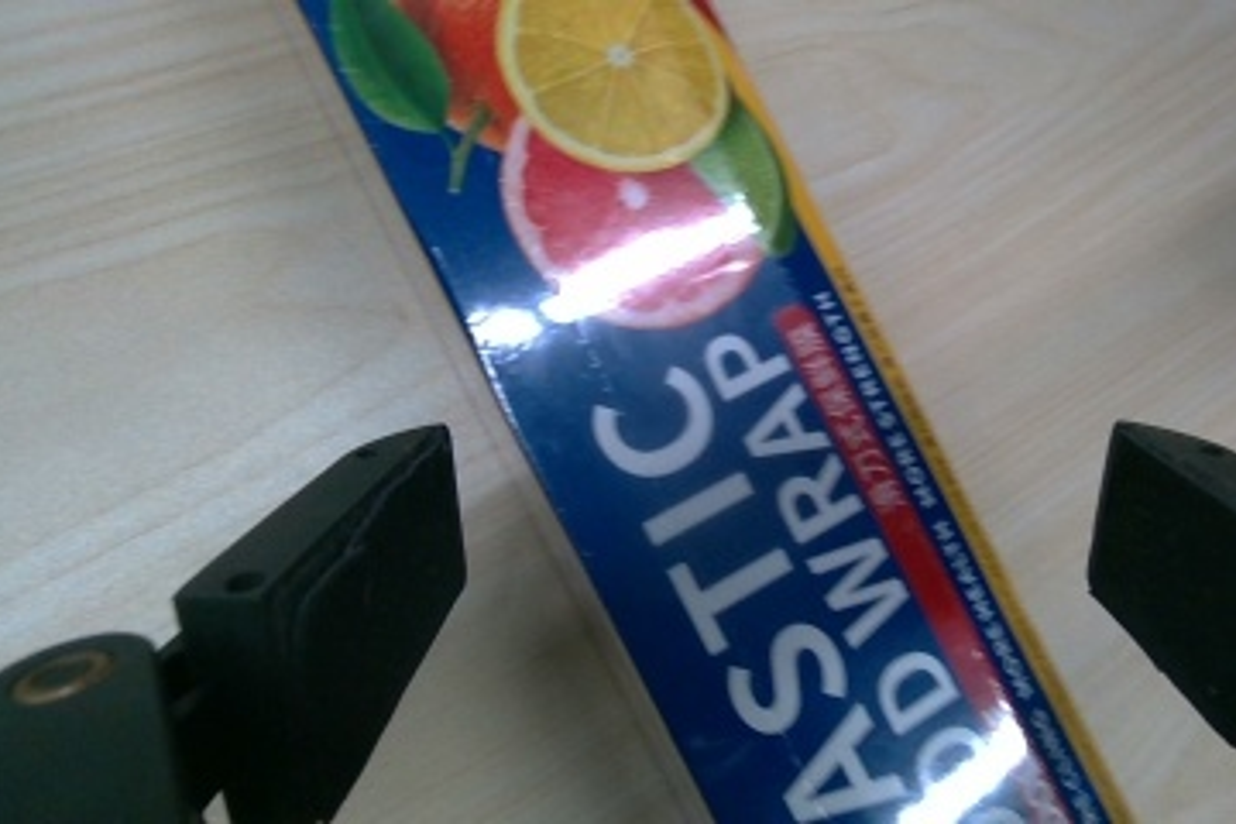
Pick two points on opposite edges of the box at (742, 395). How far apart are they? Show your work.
Physical size ≈ 4.8 cm
Opposite edges: (546, 496), (876, 327)
Apparent size = √((876 - 546)² + (496 - 327)²) = 371 px
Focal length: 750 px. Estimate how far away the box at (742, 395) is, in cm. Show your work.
Distance from the camera = focal length · physical size / apparent size = 750 · 4.8 / 371 = 9.7 cm
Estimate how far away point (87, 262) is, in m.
0.121
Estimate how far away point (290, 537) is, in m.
0.068
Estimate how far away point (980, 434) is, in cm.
16.5
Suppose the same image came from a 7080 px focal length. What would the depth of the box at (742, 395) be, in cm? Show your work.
Distance from the camera = focal length · physical size / apparent size = 7080 · 4.8 / 371 = 91.6 cm
